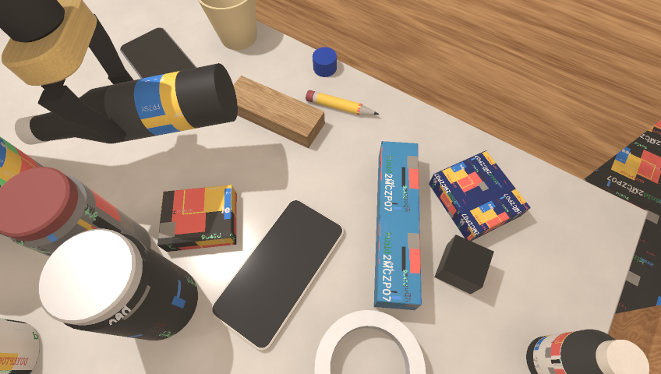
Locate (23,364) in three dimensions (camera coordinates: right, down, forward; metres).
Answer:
(-0.301, 0.174, 0.363)

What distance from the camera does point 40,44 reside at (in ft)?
0.955

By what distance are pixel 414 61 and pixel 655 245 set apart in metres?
1.101

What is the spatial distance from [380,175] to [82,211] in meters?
0.295

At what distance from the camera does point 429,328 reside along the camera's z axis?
0.391m

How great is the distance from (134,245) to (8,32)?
0.626ft

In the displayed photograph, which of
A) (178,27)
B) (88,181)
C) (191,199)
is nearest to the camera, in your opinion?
(191,199)

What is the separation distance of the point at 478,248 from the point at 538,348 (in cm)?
10.7

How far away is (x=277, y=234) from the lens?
43.1 cm

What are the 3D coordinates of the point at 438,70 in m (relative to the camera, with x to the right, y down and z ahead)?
(0.222, -0.240, 0.760)

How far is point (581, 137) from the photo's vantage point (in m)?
0.687

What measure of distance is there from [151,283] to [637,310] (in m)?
0.756

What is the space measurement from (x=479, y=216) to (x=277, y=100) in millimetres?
291

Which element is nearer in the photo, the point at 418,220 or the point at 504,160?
the point at 418,220

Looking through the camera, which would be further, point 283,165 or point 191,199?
point 283,165

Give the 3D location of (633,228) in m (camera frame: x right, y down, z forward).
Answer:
(0.357, 0.049, 0.435)

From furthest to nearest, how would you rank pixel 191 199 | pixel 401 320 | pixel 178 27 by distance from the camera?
pixel 178 27, pixel 191 199, pixel 401 320

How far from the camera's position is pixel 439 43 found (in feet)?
2.321

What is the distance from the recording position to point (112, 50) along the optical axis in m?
0.380

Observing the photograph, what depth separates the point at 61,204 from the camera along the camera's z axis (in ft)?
0.972

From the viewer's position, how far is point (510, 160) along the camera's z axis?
479mm

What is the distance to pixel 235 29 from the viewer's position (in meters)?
0.531
